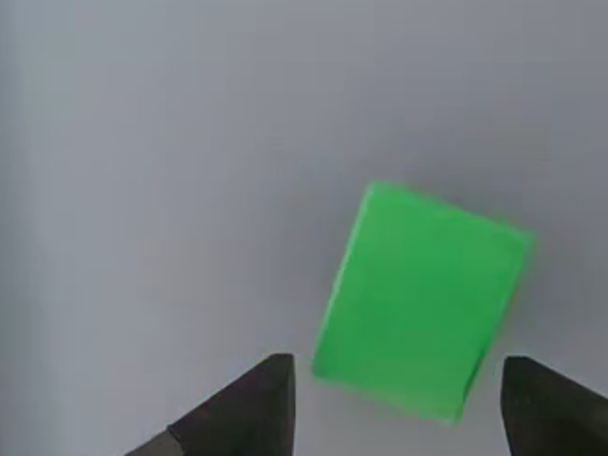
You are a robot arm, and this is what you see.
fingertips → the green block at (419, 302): 1.9 cm
